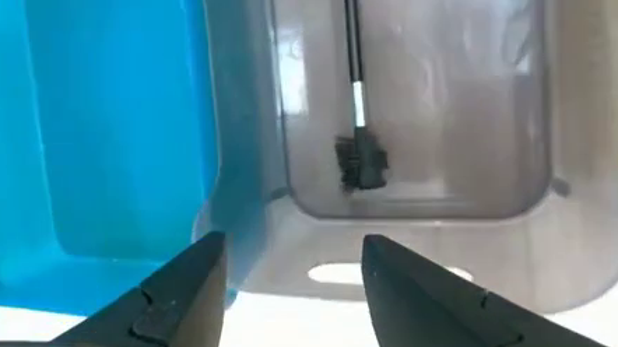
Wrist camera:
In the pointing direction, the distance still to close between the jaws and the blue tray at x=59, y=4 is twenty-two centimetres.
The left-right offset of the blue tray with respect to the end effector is fourteen centimetres to the left.
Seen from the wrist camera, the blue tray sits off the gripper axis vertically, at five centimetres up.
